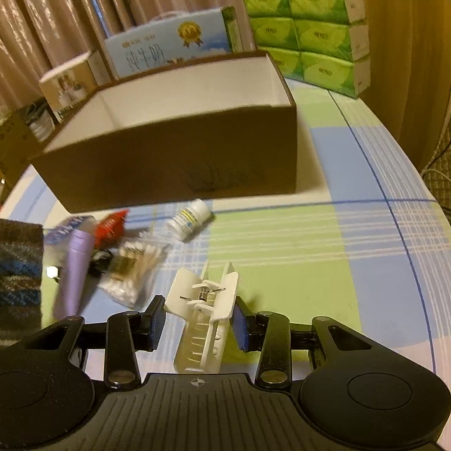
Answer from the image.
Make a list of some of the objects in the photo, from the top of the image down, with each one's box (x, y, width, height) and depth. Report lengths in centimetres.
1. blue milk carton box: [105, 7, 137, 71], 42.4 cm
2. green tissue pack: [250, 17, 49, 34], 42.0 cm
3. green tissue pack: [258, 46, 46, 34], 46.9 cm
4. small cardboard box: [39, 51, 71, 71], 46.2 cm
5. brown open box: [31, 52, 266, 161], 23.6 cm
6. green tissue pack: [301, 52, 70, 45], 37.5 cm
7. white pill bottle: [166, 199, 46, 42], 28.9 cm
8. red plastic packet: [95, 209, 34, 40], 28.5 cm
9. purple tube: [54, 229, 41, 91], 25.1 cm
10. cotton swab pack: [99, 238, 67, 70], 26.5 cm

